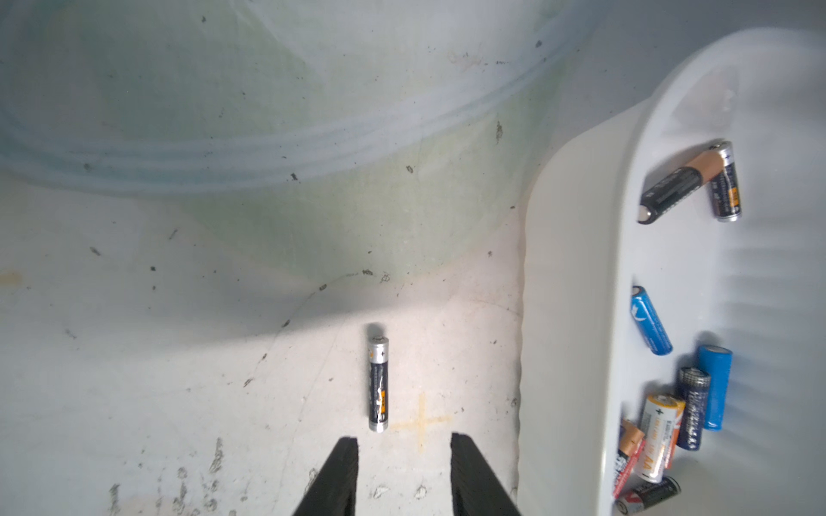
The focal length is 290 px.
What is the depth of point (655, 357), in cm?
17.7
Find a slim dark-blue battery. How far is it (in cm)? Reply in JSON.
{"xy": [643, 312], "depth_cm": 16.1}
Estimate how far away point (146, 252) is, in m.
0.115
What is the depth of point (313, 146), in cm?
12.1
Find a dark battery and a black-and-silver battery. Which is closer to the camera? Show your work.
Dark battery: at (692, 379), depth: about 17.4 cm
Black-and-silver battery: at (377, 346), depth: about 13.2 cm
Comparison: 13.2 < 17.4
Closer: black-and-silver battery
